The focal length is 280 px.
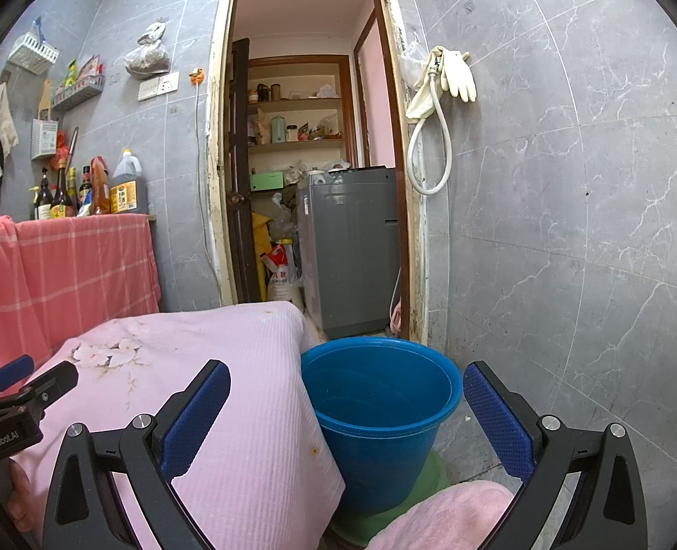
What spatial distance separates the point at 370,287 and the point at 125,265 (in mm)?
1102

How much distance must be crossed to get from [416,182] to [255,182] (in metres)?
1.365

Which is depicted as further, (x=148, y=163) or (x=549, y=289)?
(x=148, y=163)

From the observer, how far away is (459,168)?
33.92 inches

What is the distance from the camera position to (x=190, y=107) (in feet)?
2.463

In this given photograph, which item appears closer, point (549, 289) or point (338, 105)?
point (549, 289)

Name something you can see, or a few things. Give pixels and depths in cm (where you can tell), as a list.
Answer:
- pink towel-like cloth [437, 523]
- blue plastic bucket [380, 414]: 54.4 cm

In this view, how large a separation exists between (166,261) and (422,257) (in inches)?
36.63

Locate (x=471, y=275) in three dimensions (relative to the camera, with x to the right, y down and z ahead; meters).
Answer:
(0.458, -0.002, 0.889)

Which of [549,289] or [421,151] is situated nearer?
[549,289]

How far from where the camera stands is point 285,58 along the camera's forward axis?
1781mm

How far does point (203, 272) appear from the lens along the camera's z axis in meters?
0.881

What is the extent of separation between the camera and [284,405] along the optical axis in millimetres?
238

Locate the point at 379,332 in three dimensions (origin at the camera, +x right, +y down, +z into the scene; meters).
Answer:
(0.222, 0.309, 1.478)

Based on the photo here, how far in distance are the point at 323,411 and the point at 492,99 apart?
0.922 metres

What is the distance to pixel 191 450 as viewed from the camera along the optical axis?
68 millimetres

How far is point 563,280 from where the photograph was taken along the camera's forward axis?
19.39 inches

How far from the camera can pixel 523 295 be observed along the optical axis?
639mm
